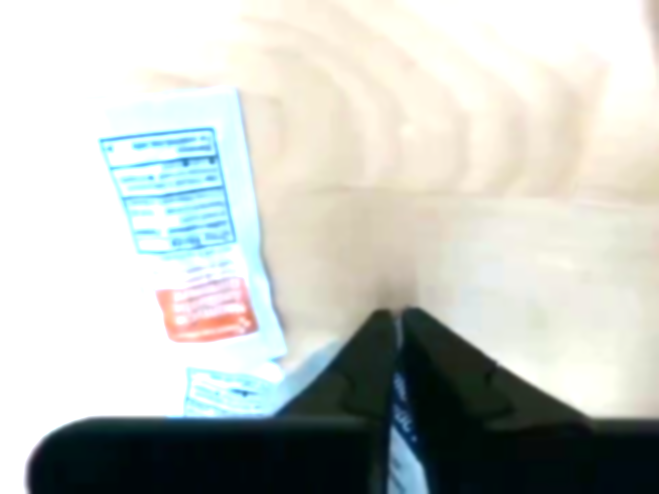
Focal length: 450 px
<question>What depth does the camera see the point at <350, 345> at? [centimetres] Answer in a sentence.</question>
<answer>The distance between the camera and the point at <350, 345> comes out to 8.1 cm.</answer>
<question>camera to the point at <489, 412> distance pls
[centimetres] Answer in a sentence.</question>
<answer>In camera coordinates, the point at <489, 412> has a depth of 5.7 cm.</answer>
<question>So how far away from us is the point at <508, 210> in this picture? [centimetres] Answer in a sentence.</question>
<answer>In camera coordinates, the point at <508, 210> has a depth of 8.9 cm.</answer>
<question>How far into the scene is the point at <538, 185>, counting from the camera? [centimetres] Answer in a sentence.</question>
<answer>The range from the camera to the point at <538, 185> is 8.7 cm.</answer>
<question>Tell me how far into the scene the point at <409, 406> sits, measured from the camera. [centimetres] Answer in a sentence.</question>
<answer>The point at <409, 406> lies at roughly 9.7 cm from the camera.</answer>
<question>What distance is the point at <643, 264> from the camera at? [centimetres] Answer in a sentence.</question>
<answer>The z-distance from the camera to the point at <643, 264> is 9.8 cm.</answer>
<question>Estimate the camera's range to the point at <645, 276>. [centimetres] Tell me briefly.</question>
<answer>The camera depth at the point at <645, 276> is 10.0 cm.</answer>
